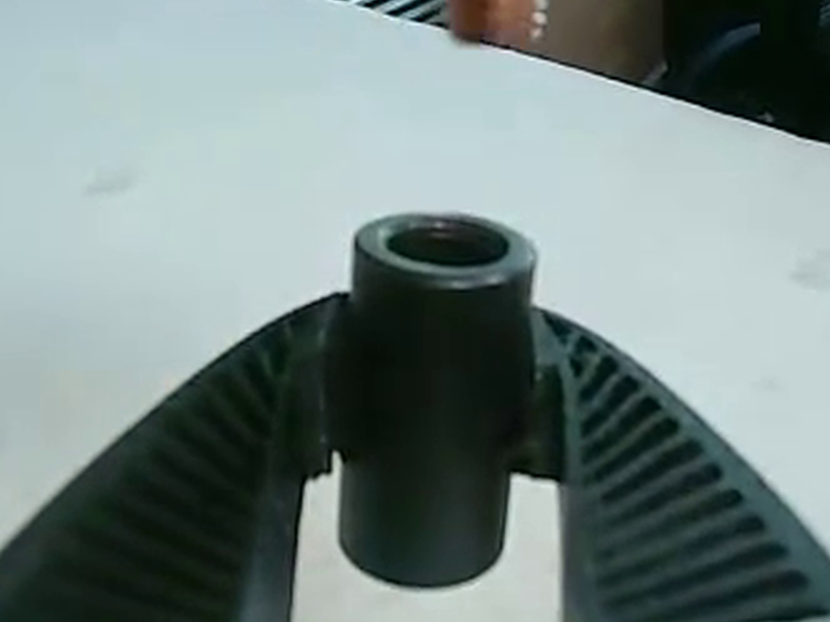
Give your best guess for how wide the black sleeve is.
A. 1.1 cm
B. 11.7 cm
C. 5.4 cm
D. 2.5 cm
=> D
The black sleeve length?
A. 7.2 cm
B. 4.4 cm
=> B
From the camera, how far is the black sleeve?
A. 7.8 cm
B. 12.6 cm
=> B
